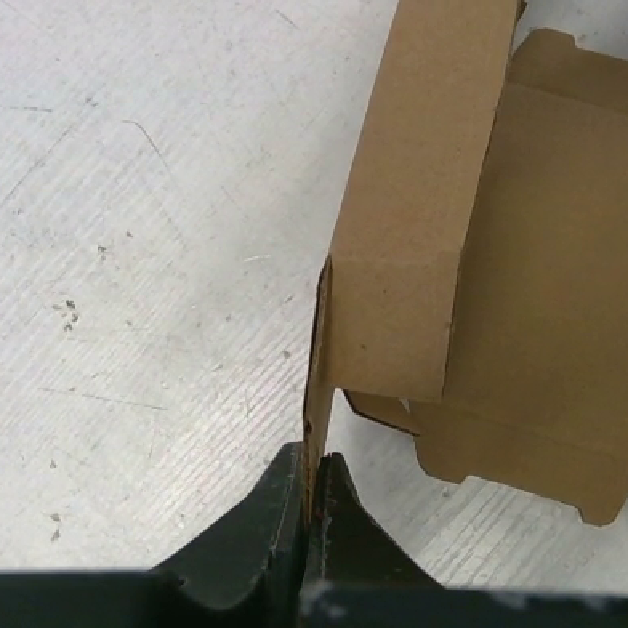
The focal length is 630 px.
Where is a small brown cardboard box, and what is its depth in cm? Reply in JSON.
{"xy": [550, 265], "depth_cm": 21.1}
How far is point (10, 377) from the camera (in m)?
0.23
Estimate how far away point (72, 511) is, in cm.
22.9
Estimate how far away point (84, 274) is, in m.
0.23
